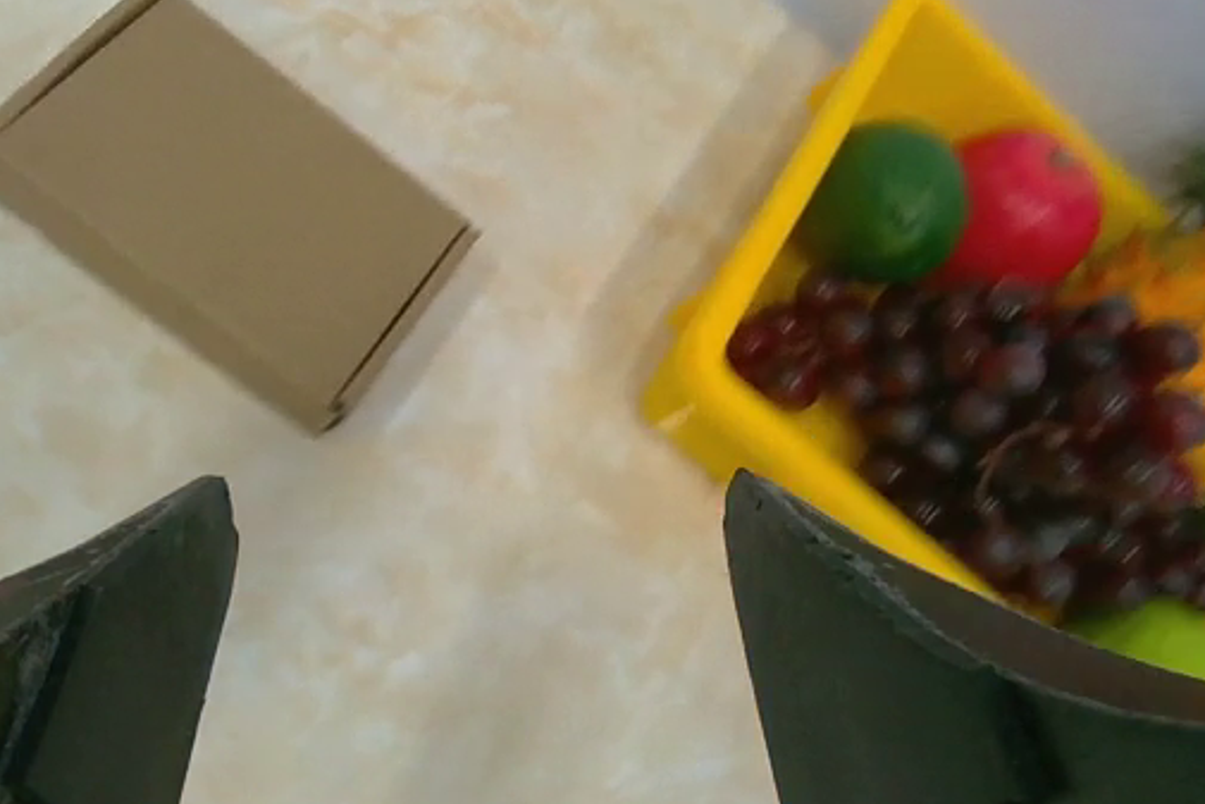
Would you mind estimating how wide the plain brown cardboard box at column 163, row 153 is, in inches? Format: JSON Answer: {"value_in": 3.4}
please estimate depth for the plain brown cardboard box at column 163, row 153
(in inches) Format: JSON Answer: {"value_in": 10.9}
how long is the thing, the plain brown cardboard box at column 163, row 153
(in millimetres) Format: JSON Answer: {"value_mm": 130}
